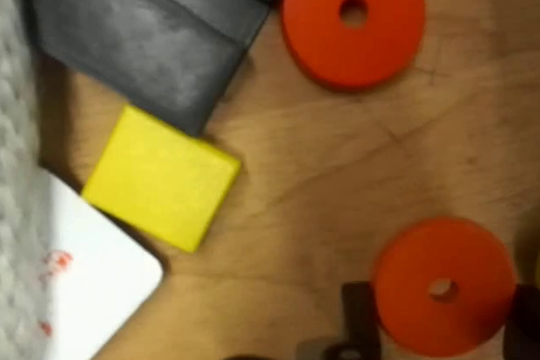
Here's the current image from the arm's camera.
the square yellow block seen at (160, 183) camera distance = 0.162 metres
the square yellow block seen at (160, 183) width across = 0.031 metres
